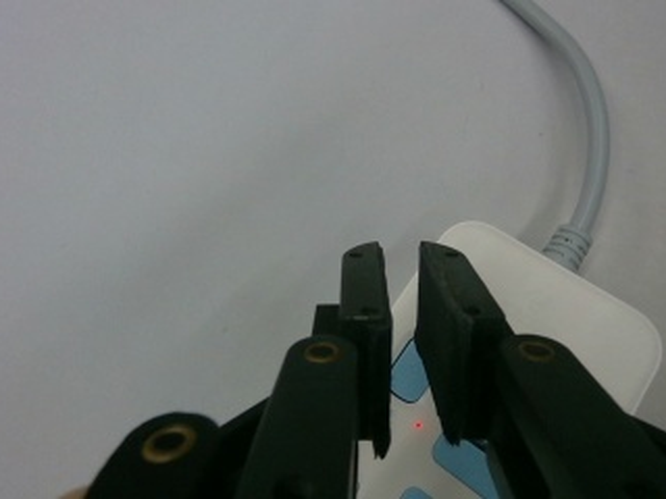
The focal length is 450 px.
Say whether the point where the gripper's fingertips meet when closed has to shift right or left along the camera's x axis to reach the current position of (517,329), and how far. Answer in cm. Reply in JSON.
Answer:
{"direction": "right", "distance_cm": 3.6}

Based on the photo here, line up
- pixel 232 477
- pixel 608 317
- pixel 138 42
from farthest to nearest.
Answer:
pixel 138 42
pixel 608 317
pixel 232 477

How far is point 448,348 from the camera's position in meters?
0.08

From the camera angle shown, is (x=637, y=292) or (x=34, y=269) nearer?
(x=637, y=292)

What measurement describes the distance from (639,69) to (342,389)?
0.631 ft

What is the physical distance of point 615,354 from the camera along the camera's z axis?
4.74 inches

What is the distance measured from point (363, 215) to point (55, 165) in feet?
0.47

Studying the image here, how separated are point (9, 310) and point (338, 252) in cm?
13.7

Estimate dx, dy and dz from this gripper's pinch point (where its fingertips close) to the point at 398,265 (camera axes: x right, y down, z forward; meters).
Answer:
(0.007, -0.002, 0.056)

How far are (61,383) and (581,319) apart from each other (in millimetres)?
185

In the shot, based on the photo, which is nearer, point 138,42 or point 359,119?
point 359,119

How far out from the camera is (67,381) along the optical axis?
17.8 cm

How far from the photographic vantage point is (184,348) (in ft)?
0.57

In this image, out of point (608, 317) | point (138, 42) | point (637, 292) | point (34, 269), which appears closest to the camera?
point (608, 317)

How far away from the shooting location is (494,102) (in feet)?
0.60

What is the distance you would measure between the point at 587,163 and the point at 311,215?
0.357ft

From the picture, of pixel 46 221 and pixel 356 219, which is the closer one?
pixel 356 219

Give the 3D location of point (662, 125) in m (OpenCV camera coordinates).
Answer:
(0.129, -0.048, 0.167)

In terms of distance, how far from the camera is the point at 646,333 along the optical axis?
121 millimetres

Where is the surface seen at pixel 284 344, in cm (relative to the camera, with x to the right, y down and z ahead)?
(-1.8, 3.5, 16.7)

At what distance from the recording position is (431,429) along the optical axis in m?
0.12

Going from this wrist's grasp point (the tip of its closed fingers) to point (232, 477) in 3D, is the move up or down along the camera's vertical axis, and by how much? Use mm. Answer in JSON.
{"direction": "down", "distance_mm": 24}

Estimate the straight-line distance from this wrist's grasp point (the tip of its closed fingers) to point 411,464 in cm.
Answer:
5.3

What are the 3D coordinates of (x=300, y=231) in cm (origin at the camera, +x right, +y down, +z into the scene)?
(-1.2, -0.7, 18.0)

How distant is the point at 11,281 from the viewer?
19.7 cm

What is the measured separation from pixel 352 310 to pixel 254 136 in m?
0.14

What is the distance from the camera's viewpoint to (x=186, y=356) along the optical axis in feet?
0.57
